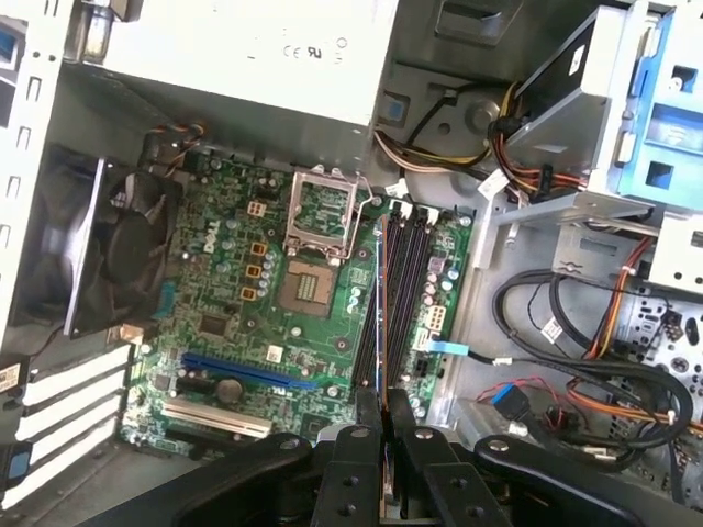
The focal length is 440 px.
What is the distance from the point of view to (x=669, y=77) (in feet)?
0.630

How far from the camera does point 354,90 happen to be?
0.203 metres

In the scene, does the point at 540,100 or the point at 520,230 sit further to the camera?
the point at 520,230

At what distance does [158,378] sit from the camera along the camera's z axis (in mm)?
352

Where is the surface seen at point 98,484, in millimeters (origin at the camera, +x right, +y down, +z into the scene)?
(-180, 154, 304)

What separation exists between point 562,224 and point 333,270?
17.1 centimetres

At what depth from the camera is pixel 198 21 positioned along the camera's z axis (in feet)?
0.663

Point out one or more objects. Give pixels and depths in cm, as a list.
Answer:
- processor socket (313, 288): 34.8 cm

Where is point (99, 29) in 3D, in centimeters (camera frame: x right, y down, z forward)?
(-11.9, -11.2, 20.2)

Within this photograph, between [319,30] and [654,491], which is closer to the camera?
[319,30]

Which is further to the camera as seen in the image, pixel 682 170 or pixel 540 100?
pixel 540 100

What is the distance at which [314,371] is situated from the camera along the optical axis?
0.351m

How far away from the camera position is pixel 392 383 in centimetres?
34.7

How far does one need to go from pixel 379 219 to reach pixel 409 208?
0.026 meters

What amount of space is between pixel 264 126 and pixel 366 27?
0.082 m

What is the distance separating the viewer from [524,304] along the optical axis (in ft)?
1.181

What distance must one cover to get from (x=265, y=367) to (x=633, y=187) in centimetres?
27.8

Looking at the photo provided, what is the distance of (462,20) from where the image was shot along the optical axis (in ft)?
0.668
